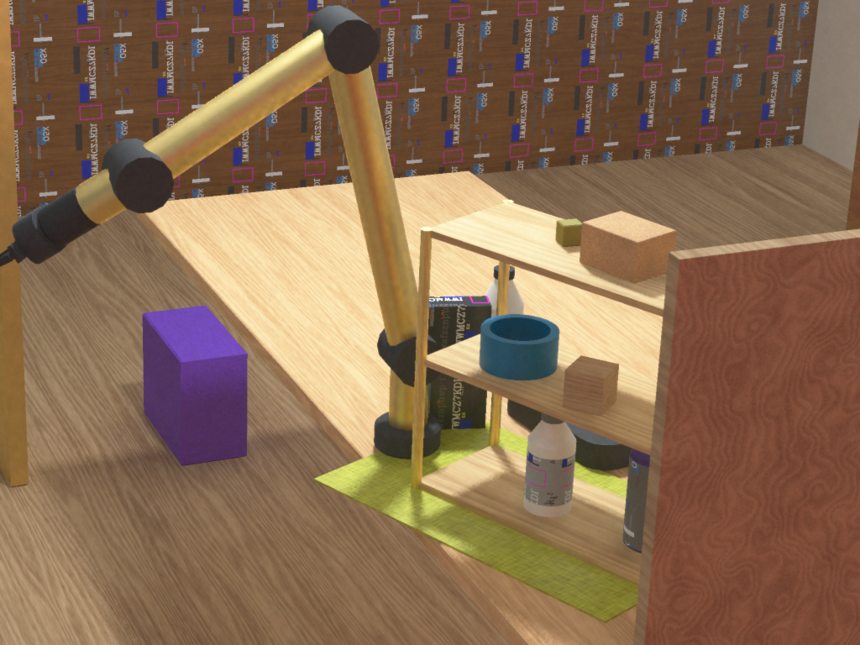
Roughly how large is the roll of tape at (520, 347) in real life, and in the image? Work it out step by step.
Real span ~ 9.6 cm
Opposite edges: (479, 345), (557, 349)
Span in pixels = sqrt((557 - 479)**2 + (349 - 345)**2) = 78 px
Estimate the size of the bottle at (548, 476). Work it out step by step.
Real span ~ 12.7 cm
Opposite edges: (546, 517), (553, 418)
Span in pixels = sqrt((553 - 546)**2 + (517 - 418)**2) = 99 px
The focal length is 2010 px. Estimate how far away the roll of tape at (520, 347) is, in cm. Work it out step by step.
Distance from the camera = focal length * real span / span in pixels = 2010 * 9.6 / 78 = 247.4 cm
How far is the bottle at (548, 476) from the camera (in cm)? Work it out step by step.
Distance from the camera = focal length * real span / span in pixels = 2010 * 12.7 / 99 = 257.8 cm
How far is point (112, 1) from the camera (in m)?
5.33
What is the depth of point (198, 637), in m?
3.49
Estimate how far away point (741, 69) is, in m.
6.18
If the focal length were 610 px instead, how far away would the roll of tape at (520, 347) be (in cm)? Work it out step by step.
Distance from the camera = focal length * real span / span in pixels = 610 * 9.6 / 78 = 75.1 cm
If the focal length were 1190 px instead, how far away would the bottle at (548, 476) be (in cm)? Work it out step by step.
Distance from the camera = focal length * real span / span in pixels = 1190 * 12.7 / 99 = 152.7 cm
